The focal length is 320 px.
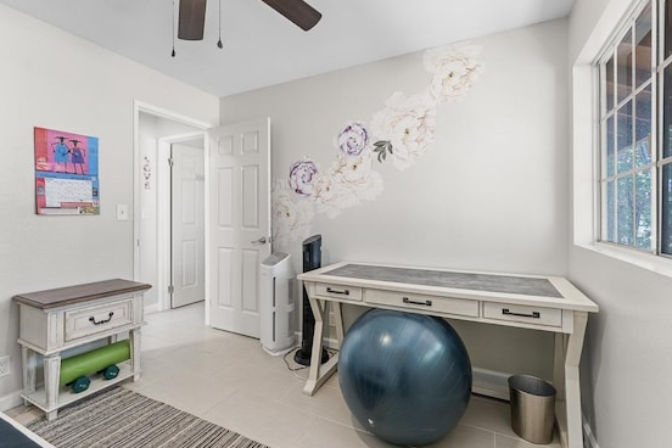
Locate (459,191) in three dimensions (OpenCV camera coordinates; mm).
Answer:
(866, -228, 2267)

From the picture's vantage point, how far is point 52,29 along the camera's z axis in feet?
6.62

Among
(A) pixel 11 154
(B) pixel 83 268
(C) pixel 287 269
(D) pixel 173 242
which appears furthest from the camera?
(D) pixel 173 242

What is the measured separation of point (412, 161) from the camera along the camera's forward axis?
2410 millimetres

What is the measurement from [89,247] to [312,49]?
2159mm

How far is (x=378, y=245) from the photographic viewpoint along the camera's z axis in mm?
2567

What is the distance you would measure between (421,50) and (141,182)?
323 cm

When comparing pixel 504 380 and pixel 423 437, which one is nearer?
pixel 423 437

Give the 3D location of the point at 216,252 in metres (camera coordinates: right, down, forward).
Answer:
(-1.21, 0.29, 3.20)

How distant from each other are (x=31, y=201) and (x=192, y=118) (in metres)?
1.49

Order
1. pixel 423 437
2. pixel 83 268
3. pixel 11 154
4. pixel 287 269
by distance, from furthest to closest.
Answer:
pixel 287 269 → pixel 83 268 → pixel 11 154 → pixel 423 437

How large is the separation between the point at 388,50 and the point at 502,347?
224 cm

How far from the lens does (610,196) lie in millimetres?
1675

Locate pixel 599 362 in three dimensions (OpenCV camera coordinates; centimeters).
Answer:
(122, 64, 152)

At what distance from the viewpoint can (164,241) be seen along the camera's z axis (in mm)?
3847

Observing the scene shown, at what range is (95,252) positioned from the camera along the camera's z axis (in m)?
2.28

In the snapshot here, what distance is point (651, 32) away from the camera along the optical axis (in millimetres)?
1215

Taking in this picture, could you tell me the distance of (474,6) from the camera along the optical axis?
1879mm

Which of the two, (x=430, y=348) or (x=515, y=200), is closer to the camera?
(x=430, y=348)

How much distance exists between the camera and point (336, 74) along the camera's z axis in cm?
269

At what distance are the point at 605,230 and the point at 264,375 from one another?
2.31m

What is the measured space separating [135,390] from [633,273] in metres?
2.73

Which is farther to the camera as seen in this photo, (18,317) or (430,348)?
(18,317)
